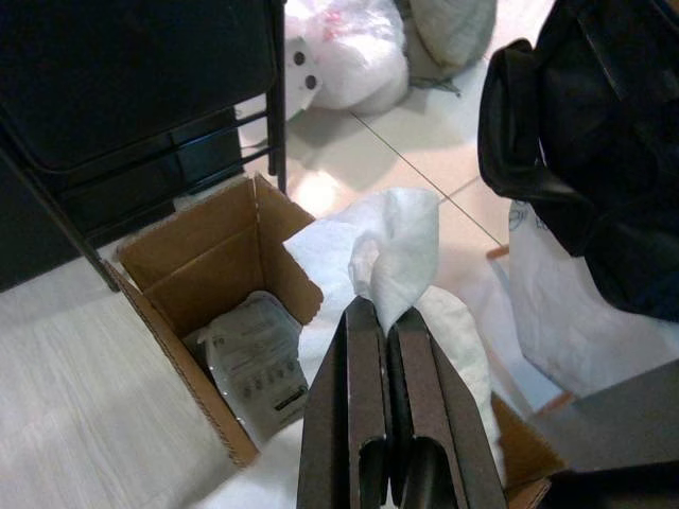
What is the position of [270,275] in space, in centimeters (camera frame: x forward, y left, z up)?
(65.1, 10.3, -3.8)

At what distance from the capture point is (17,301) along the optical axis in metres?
0.81

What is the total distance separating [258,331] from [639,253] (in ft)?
1.64

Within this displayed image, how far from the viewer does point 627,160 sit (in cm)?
39.8

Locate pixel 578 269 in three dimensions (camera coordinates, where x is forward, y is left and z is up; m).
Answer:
(0.525, -0.293, -0.024)

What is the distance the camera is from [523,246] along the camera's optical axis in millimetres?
638

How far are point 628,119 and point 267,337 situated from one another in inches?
20.89

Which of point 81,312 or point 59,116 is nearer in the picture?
point 59,116

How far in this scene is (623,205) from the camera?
40.3 cm

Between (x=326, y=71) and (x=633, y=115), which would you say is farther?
(x=326, y=71)

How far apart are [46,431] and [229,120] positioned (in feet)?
1.99

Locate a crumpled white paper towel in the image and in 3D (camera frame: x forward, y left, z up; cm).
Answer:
(384,249), at (10.1, -1.1, 0.0)

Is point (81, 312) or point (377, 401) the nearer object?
point (377, 401)

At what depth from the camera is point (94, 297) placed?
821 mm

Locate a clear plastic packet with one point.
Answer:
[256,362]

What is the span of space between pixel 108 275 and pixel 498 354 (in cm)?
75.1

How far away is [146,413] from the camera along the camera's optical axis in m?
0.72

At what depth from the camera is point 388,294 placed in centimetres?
9.1

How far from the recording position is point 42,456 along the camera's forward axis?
0.68 metres
